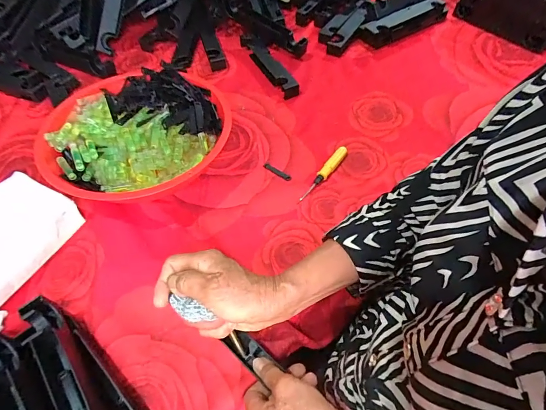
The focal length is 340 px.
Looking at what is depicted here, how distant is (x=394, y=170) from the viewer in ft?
1.68

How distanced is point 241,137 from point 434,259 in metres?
0.37

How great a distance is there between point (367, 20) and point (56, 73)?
2.045 ft

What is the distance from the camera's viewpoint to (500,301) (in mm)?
179

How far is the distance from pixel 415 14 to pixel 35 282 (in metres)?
0.79

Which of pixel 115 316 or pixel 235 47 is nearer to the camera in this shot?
pixel 115 316

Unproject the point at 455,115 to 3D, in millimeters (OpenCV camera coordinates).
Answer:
(310, -153, 584)

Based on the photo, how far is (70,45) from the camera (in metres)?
0.70

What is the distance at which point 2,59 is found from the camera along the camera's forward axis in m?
0.67

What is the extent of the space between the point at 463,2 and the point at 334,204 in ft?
1.79

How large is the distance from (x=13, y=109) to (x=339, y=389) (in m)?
0.69

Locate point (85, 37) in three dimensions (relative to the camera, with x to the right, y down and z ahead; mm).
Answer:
(-368, -329, 675)

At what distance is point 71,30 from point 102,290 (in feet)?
2.00

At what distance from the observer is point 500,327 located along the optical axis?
174 mm

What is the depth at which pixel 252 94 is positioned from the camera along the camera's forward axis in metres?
0.63

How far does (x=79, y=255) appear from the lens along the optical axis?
0.43 meters

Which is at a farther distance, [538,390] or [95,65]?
[95,65]

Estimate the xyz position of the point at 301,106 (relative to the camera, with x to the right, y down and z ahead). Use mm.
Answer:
(51, -174, 602)

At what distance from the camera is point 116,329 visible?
37.0 cm

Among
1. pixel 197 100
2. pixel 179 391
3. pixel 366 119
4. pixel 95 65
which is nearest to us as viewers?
pixel 179 391

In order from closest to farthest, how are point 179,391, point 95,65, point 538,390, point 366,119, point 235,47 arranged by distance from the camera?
1. point 538,390
2. point 179,391
3. point 366,119
4. point 95,65
5. point 235,47

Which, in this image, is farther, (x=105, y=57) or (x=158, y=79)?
(x=105, y=57)

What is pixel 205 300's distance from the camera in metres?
0.29
